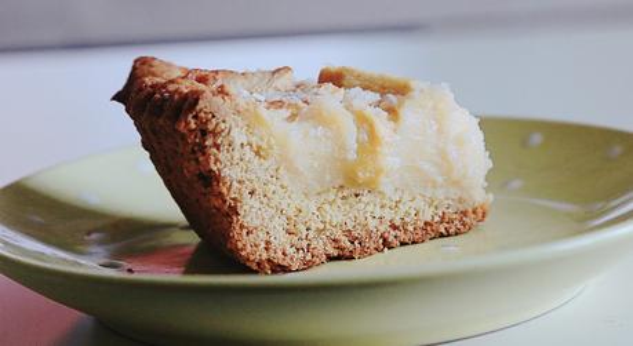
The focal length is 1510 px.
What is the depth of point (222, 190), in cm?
39.8
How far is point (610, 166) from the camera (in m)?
0.464
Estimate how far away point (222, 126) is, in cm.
39.3
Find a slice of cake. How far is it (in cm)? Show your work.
Location: (309, 160)
Opposite edges: (141, 135), (483, 185)
Span in pixels = sqrt((483 - 141)**2 + (185 - 135)**2) = 346 px
Actual span ~ 9.5 cm
Depth = focal length * actual span / span in pixels = 1510 * 9.5 / 346 = 41.5 cm
